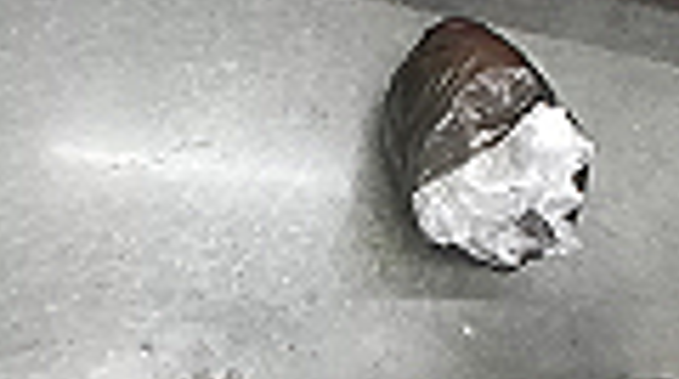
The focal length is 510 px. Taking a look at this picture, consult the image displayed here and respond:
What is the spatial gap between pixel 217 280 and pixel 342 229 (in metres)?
0.205

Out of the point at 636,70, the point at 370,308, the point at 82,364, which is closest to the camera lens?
the point at 82,364

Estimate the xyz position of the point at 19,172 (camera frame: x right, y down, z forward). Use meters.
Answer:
(-0.434, -0.022, 0.751)

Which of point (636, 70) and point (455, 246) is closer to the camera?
point (455, 246)

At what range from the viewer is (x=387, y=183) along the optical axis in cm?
87.4

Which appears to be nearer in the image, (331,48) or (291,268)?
(291,268)

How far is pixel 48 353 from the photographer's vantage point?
2.292 ft

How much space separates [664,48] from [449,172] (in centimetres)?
85.4

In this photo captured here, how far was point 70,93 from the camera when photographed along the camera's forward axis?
0.796m

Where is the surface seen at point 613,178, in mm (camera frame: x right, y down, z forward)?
(563, -24, 1005)

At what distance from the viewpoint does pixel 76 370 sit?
27.56 inches

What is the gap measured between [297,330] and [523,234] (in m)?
0.377

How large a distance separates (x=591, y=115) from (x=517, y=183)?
0.527 metres

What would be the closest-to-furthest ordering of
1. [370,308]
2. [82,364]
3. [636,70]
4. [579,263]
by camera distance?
[82,364], [370,308], [579,263], [636,70]

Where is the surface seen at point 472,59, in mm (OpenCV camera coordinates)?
(186, -181, 707)

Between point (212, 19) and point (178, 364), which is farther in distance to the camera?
point (212, 19)

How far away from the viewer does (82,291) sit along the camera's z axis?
728 mm

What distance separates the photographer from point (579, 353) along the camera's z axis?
87.2cm

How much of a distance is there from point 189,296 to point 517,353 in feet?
1.770

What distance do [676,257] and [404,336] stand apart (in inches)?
24.45

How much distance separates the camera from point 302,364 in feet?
2.494

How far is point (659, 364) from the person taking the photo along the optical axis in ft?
2.973

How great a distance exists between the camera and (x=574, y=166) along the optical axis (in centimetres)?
61.2
